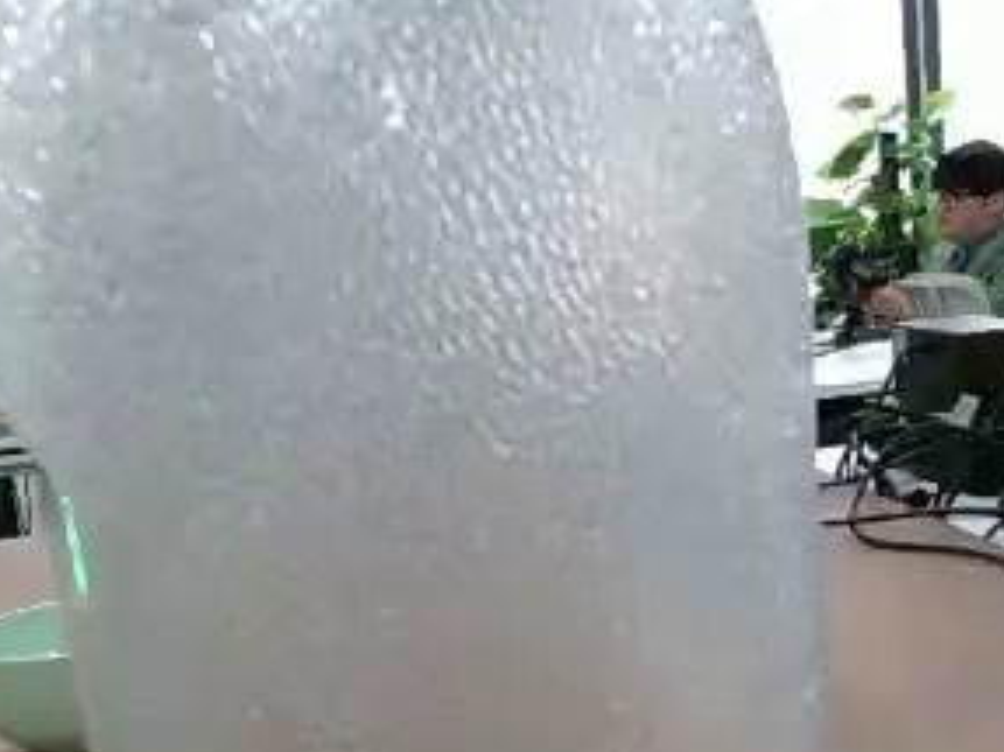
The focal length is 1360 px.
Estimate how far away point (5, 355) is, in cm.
12.3
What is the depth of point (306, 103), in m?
0.111
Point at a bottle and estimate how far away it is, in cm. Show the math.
Position in the image: (442, 592)
Endpoints: (64, 577), (815, 528)
Span in the image = sqrt((815 - 64)^2 + (577 - 528)^2) = 753 px
True span: about 7.3 cm
Distance from the camera = focal length * true span / span in the image = 1360 * 7.3 / 753 = 13.2 cm
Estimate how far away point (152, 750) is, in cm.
12.8
